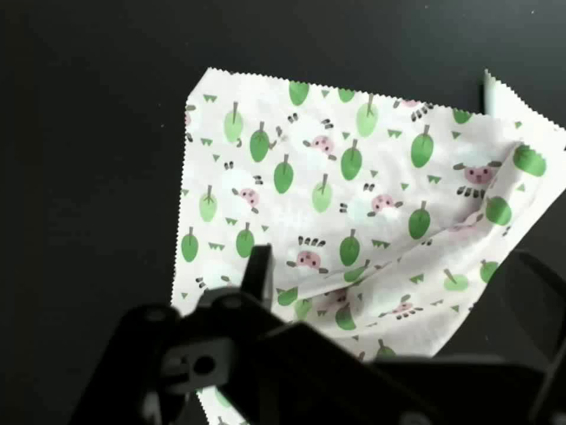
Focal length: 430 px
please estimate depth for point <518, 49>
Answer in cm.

around 22.3 cm

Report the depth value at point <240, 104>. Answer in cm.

around 26.4 cm

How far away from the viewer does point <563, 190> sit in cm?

around 23.2 cm

